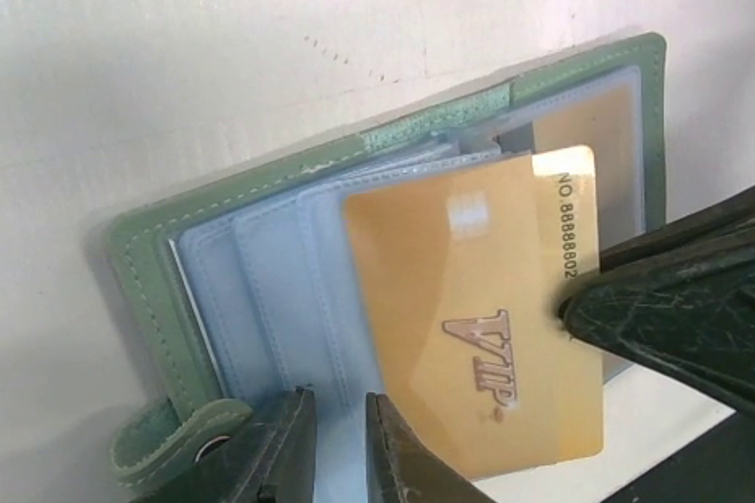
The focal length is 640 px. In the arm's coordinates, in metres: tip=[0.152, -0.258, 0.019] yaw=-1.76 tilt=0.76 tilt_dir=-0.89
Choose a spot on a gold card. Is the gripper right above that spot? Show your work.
Gold card: at (469, 254)
Where the gripper would land: (329, 394)
Offset right in the picture ≈ 0.028 m
Offset up in the picture ≈ 0.033 m
Picture right, in the arm's axes = (cos(yaw), sin(yaw)) = (cos(-1.76), sin(-1.76)) = (-0.188, -0.982)
Picture up, in the arm's axes = (-sin(yaw), cos(yaw)) = (0.982, -0.188)
Move = offset right × picture right + offset up × picture up = 0.028 × (-0.188, -0.982) + 0.033 × (0.982, -0.188) = (0.027, -0.034) m
Goal = tip + move = (0.152, -0.258) + (0.027, -0.034) = (0.179, -0.292) m
Length of the move = √(0.027² + (-0.034)²) = 0.043 m
Lined up (within 0.02 m)? 0.043 ≥ 0.02, so no
